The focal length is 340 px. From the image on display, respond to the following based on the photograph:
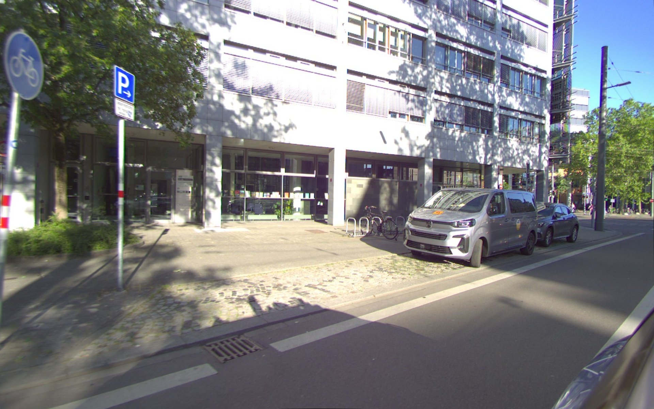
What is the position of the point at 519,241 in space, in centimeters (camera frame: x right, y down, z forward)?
(545, 108, 936)

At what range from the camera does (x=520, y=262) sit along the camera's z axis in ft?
28.2

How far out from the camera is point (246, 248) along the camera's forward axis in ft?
29.5

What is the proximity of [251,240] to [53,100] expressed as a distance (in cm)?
578

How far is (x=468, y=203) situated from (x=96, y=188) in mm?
15968

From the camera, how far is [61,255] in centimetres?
713

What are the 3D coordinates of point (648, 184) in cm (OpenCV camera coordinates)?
(5879, -285, 6111)

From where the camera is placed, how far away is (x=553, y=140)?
26578mm

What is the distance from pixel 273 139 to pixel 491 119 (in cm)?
1530

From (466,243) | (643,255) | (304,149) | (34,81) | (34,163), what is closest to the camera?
(34,81)

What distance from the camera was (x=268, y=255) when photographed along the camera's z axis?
8.09m

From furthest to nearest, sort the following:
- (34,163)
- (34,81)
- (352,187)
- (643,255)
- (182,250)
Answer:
(352,187)
(34,163)
(643,255)
(182,250)
(34,81)

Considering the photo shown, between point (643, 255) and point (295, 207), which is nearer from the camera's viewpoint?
point (643, 255)

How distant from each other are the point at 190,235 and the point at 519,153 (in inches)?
865

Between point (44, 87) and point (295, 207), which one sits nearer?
point (44, 87)

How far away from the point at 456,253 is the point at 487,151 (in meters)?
16.4

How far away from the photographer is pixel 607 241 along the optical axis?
536 inches

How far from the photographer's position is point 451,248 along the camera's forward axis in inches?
303

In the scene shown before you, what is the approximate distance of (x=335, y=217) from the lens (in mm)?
16530

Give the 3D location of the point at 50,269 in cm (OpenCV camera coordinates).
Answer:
(-495, 121, 615)

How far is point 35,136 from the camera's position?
11112mm

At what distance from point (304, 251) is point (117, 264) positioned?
414 cm

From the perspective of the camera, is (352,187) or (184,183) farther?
(352,187)
